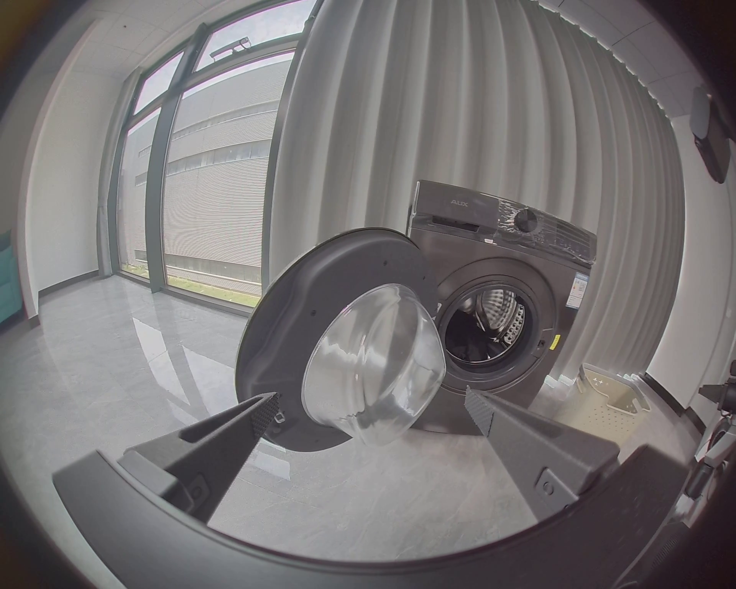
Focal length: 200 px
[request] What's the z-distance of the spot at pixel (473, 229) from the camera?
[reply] Close to 0.447 m.
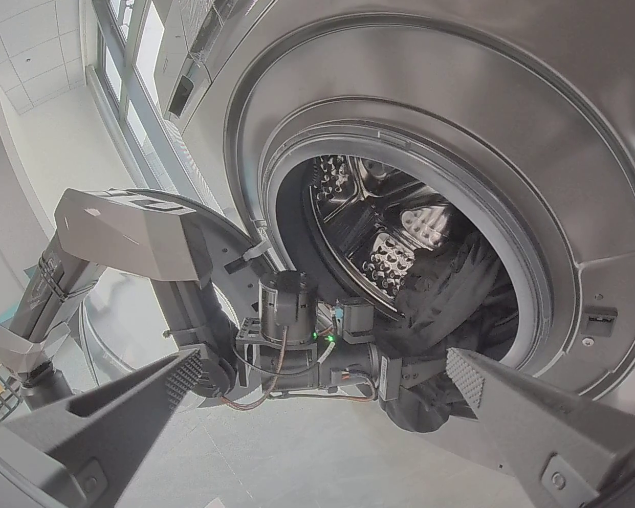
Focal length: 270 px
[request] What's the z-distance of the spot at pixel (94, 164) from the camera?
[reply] Close to 2.590 m.
